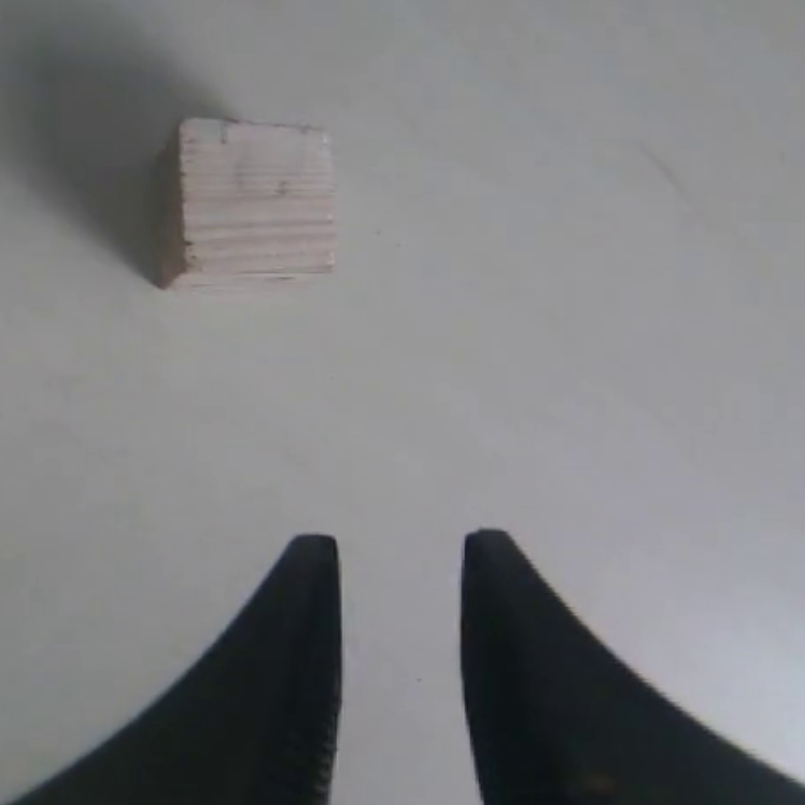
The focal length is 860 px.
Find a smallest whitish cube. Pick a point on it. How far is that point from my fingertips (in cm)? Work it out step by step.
Where the fingertips would meet: pixel (402, 600), depth ≈ 12.0 cm
Smallest whitish cube: pixel (248, 188), depth ≈ 28.3 cm
Ahead = object depth − fingertip depth = 28.3 − 12.0 = 16.3 cm
Right of the fingertips ≈ -4.8 cm
Down from the fingertips ≈ -8.9 cm
Distance = √(ahead² + right² + down²) = √(16.3² + (-4.8)² + (-8.9)²) = 19.2 cm
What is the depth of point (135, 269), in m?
0.316
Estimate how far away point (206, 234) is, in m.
0.277
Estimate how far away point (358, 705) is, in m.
0.339
